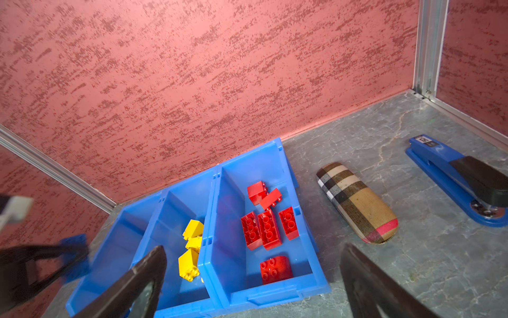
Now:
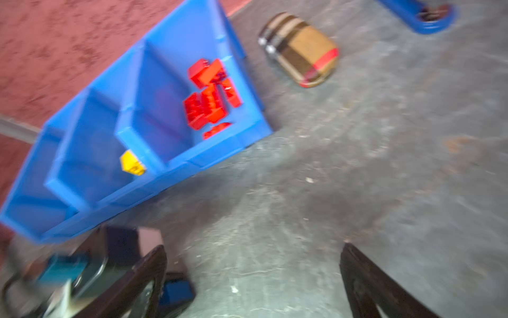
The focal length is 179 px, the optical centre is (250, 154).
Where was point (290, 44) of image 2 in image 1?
[350, 199]
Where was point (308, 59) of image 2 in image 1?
[370, 221]
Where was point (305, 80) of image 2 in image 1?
[367, 239]
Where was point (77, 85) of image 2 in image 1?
[149, 168]
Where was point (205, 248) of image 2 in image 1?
out of view
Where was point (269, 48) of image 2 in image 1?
[328, 192]
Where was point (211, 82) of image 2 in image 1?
[269, 207]
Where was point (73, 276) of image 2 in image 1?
out of view
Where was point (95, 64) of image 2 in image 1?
[170, 157]
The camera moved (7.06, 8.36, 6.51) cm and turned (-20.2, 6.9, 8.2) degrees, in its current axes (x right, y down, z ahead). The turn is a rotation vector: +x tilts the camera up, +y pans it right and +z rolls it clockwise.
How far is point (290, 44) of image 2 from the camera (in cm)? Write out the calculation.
Match in image 1: (350, 199)
Lens distortion: small, but non-square pixels can throw off triangulation
Depth ≈ 25.0 cm
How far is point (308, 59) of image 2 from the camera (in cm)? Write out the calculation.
Match in image 1: (370, 221)
Lens distortion: small, but non-square pixels can throw off triangulation
Depth ≈ 22.8 cm
